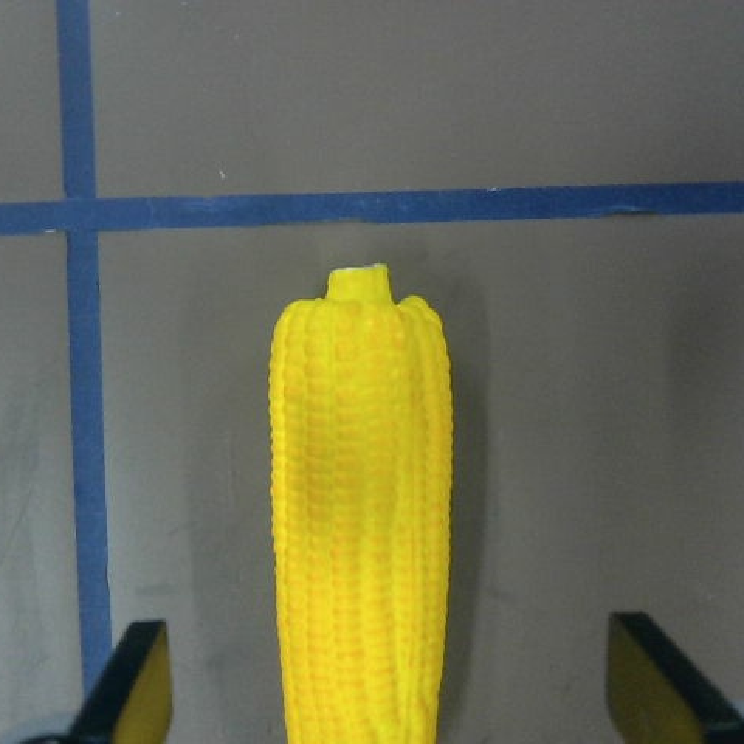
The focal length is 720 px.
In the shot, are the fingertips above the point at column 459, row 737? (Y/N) Y
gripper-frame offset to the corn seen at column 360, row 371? 0.2 in to the left, then 2.2 in up, then 1.2 in forward
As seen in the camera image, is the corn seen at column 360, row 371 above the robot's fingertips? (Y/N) Y
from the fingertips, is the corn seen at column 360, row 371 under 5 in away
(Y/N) Y
